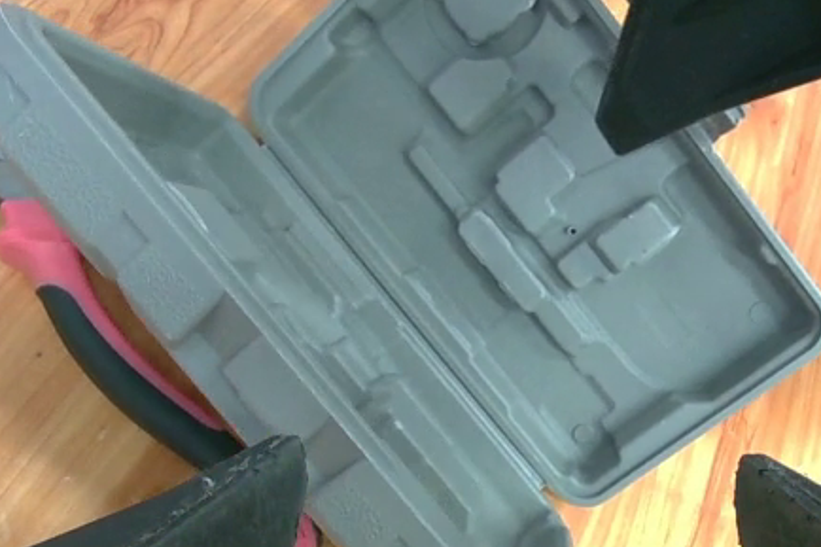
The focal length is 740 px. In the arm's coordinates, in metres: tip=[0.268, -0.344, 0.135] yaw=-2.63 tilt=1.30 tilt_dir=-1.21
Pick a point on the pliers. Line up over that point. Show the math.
Pliers: at (31, 245)
Where the gripper would land: (351, 544)
Error right in the image ≈ -0.110 m
Error up in the image ≈ 0.071 m
Image right, in the arm's axes = (cos(yaw), sin(yaw)) = (cos(-2.63), sin(-2.63)) = (-0.872, -0.490)
Image up, in the arm's axes = (-sin(yaw), cos(yaw)) = (0.490, -0.872)
Move = error right × image right + error up × image up = -0.110 × (-0.872, -0.490) + 0.071 × (0.490, -0.872) = (0.131, -0.008) m
Goal = tip + move = (0.268, -0.344) + (0.131, -0.008) = (0.399, -0.352) m
Distance to move = √(0.131² + (-0.008)²) = 0.131 m
Lined up before the move (within 0.02 m)? 0.131 ≥ 0.02, so no
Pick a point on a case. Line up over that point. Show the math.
Case: at (490, 311)
Where the gripper would land: (351, 544)
Error right in the image ≈ 0.038 m
Error up in the image ≈ 0.089 m
Image right, in the arm's axes = (cos(yaw), sin(yaw)) = (cos(-2.63), sin(-2.63)) = (-0.872, -0.490)
Image up, in the arm's axes = (-sin(yaw), cos(yaw)) = (0.490, -0.872)
Move = error right × image right + error up × image up = 0.038 × (-0.872, -0.490) + 0.089 × (0.490, -0.872) = (0.010, -0.096) m
Goal = tip + move = (0.268, -0.344) + (0.010, -0.096) = (0.278, -0.440) m
Distance to move = √(0.010² + (-0.096)²) = 0.097 m
Lined up before the move (within 0.02 m)? 0.097 ≥ 0.02, so no
